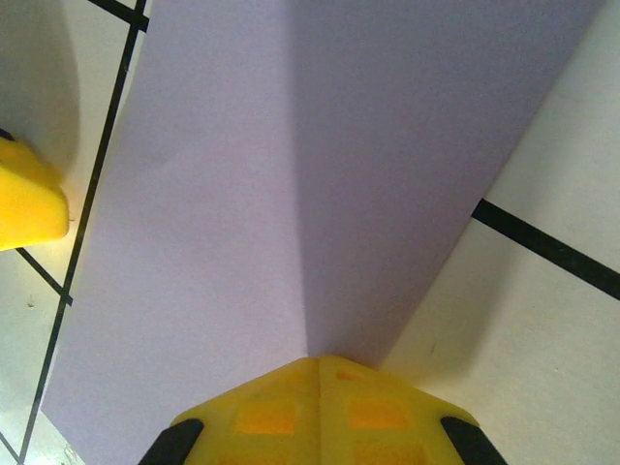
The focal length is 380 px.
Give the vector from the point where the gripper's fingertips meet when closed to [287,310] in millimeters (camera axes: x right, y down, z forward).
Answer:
(-8, -16, 5)

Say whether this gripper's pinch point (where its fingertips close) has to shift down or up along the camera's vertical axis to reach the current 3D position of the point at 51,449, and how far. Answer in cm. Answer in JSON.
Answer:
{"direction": "down", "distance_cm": 5.8}

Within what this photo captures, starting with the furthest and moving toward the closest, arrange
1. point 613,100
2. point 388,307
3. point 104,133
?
point 104,133 > point 388,307 > point 613,100

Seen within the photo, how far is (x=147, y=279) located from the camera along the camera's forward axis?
0.12 meters

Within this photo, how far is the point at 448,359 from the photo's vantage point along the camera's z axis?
8.1cm

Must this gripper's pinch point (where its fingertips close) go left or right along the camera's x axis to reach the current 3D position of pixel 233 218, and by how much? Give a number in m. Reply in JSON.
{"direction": "left", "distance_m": 0.022}

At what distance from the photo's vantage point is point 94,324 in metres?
0.14

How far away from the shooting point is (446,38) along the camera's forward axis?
0.237ft

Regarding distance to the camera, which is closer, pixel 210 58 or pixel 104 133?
pixel 210 58

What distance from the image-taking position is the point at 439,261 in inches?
3.09

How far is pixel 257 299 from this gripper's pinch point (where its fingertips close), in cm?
2.5

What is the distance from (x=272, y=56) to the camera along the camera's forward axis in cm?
9.0

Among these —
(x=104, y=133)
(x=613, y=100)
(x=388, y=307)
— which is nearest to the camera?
(x=613, y=100)

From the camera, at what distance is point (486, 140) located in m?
0.07

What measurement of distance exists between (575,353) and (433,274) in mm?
29

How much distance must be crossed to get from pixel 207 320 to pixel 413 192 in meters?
0.07

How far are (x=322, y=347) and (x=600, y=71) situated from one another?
0.254 feet

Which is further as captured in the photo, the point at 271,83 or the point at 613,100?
the point at 271,83

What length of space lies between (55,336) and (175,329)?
0.225 feet

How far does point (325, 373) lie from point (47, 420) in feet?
0.49

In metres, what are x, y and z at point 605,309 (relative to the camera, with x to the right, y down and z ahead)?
(0.052, 0.013, 0.067)

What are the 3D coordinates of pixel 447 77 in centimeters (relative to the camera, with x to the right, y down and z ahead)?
(2.6, -3.1, 7.3)

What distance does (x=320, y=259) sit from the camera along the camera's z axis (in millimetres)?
91

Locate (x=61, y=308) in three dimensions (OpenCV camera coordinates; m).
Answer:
(-0.095, 0.028, 0.146)

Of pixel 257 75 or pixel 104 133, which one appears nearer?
pixel 257 75

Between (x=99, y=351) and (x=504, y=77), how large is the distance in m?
0.15

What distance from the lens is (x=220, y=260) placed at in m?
0.11
